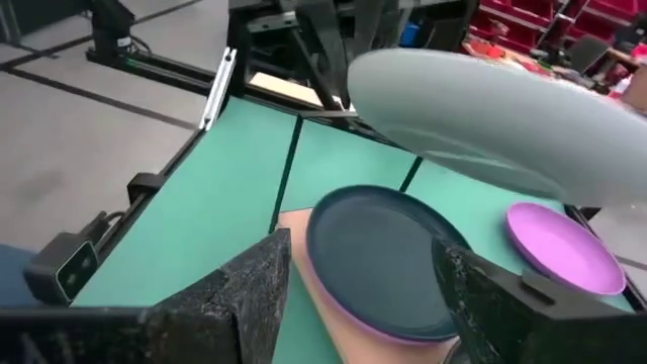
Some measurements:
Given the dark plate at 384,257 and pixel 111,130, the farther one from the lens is pixel 111,130.
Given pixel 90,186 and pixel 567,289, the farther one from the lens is pixel 90,186.
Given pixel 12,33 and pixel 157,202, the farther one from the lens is pixel 12,33.
